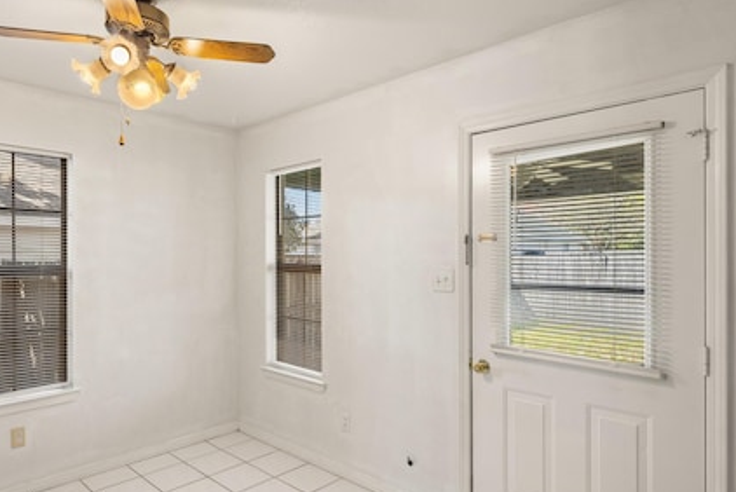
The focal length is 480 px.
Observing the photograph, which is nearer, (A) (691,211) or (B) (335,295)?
(A) (691,211)

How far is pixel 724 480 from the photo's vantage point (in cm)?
196

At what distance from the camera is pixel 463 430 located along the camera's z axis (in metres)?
2.61

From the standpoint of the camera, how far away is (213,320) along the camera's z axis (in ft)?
12.4

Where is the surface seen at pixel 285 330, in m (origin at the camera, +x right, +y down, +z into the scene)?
(-0.68, 0.68, 3.72)

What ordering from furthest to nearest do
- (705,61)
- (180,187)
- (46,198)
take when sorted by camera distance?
1. (180,187)
2. (46,198)
3. (705,61)

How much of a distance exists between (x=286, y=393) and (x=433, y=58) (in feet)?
8.15

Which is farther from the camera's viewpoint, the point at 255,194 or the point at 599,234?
the point at 255,194

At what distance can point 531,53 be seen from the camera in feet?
8.11

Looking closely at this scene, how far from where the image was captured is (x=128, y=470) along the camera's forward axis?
306 centimetres

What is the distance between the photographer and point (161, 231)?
11.3 ft

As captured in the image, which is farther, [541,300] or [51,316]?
[51,316]

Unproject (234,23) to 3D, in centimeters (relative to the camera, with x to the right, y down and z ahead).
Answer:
(-63, -102, 216)

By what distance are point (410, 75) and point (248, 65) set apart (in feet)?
3.10

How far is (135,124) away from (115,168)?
36 cm

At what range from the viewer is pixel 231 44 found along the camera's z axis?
1786mm

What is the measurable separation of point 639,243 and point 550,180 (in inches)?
18.2

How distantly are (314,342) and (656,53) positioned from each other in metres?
2.54

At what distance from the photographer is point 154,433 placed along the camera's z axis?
334cm

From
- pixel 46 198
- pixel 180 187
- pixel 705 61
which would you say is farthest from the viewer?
pixel 180 187

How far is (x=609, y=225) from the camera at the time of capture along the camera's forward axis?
224cm

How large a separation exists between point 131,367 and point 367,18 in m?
2.74

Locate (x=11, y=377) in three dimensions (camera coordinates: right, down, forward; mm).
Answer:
(-2238, 825, 2684)
